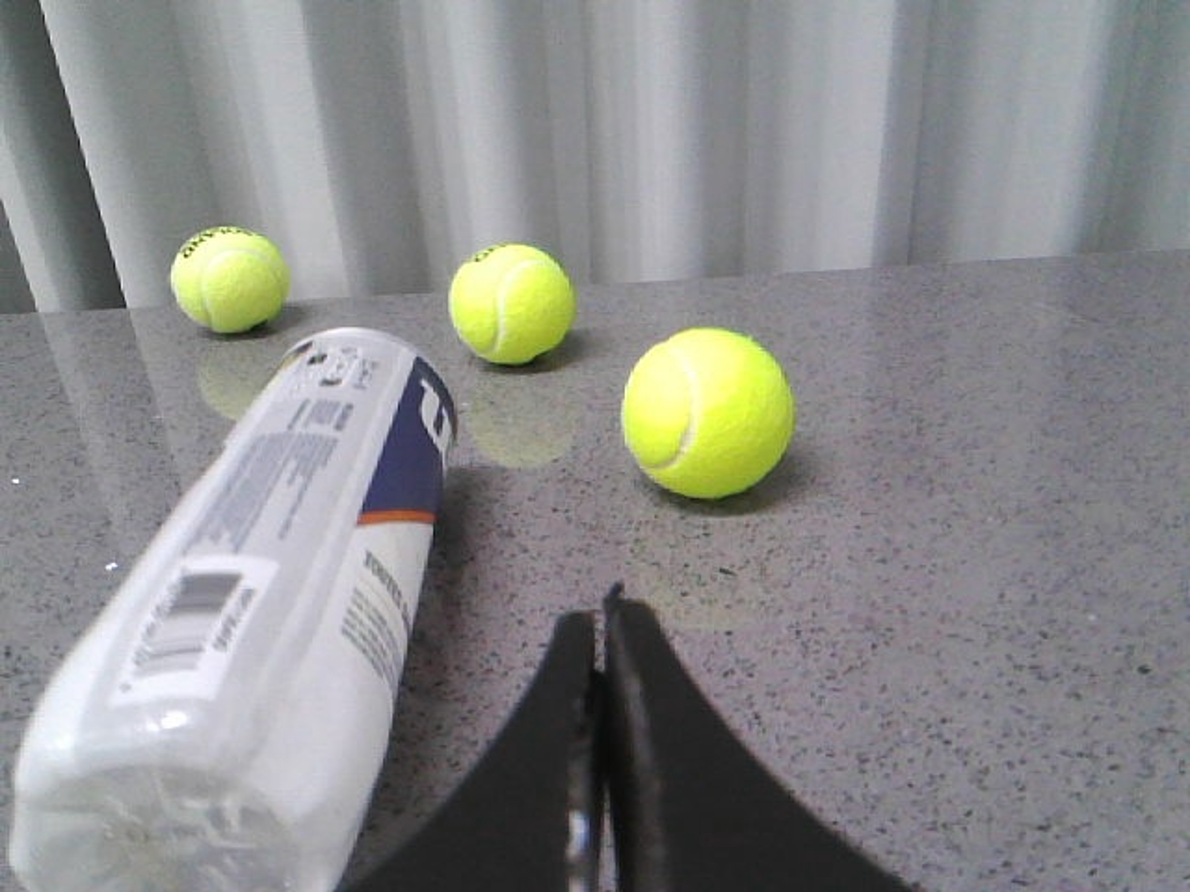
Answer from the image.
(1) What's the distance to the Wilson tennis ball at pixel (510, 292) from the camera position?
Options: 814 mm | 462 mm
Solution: 462 mm
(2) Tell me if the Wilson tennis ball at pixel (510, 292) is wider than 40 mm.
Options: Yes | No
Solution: Yes
